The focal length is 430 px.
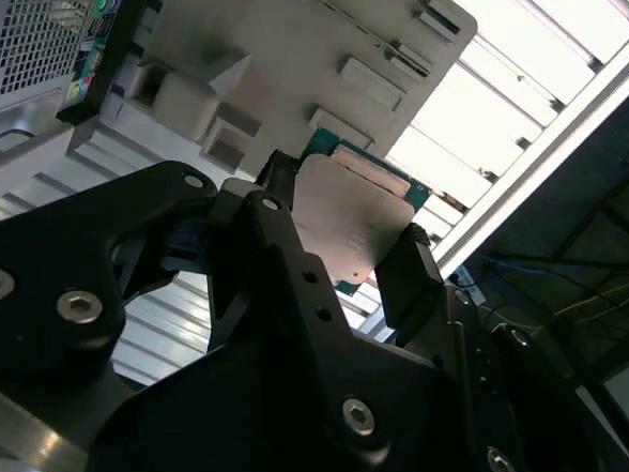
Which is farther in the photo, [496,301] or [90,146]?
[496,301]

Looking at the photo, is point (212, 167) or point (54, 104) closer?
point (54, 104)

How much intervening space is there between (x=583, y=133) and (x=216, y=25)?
0.324 meters

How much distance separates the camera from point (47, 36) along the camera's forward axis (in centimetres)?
25.2

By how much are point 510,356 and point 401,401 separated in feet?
0.143

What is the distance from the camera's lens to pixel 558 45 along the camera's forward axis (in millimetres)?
333

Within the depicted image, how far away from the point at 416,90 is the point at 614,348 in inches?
65.25

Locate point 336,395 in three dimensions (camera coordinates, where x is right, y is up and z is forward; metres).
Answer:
(0.003, -0.024, 0.064)

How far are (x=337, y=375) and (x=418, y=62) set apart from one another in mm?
302

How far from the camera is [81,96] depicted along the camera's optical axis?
34.2cm

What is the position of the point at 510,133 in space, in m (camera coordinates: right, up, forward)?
(0.174, 0.091, 0.371)

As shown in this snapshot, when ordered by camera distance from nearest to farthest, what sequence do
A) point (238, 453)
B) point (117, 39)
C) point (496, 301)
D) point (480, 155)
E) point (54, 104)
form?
point (238, 453) → point (54, 104) → point (117, 39) → point (480, 155) → point (496, 301)

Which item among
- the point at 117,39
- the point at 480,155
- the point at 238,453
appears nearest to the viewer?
the point at 238,453

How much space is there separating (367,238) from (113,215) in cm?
8.9

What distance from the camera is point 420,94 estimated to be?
349mm

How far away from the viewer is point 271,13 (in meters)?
0.322

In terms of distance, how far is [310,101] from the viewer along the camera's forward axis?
0.355 meters

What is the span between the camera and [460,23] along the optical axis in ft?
0.991

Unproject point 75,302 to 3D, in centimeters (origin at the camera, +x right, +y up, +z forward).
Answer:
(-3.7, -1.0, 6.5)

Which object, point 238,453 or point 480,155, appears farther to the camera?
point 480,155

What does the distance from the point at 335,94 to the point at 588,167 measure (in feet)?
3.809

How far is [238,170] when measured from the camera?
0.393m

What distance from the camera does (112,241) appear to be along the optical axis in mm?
79
